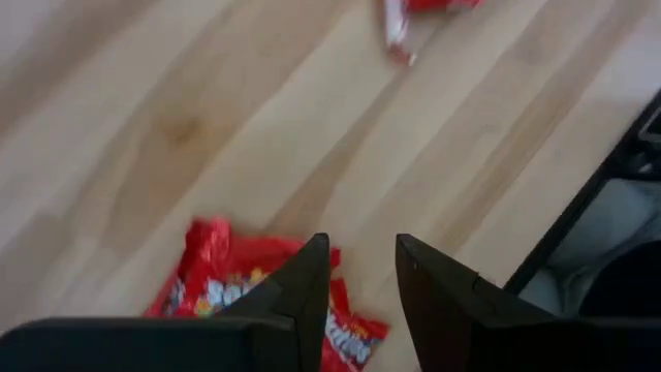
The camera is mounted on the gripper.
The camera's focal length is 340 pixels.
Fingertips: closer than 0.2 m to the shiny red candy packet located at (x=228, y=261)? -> yes
